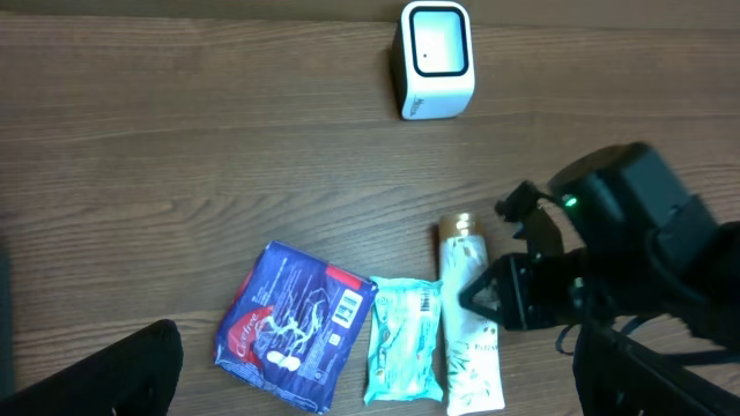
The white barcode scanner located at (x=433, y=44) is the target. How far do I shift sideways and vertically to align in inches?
Right by 2.9 inches and up by 2.0 inches.
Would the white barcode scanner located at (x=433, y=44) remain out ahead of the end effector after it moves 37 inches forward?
No.
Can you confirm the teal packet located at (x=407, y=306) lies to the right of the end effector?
Yes.
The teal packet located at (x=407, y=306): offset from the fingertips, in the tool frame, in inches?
Right by 1.5 inches, down by 7.8 inches and forward by 9.6 inches.
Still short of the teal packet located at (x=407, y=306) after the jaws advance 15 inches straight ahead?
No.
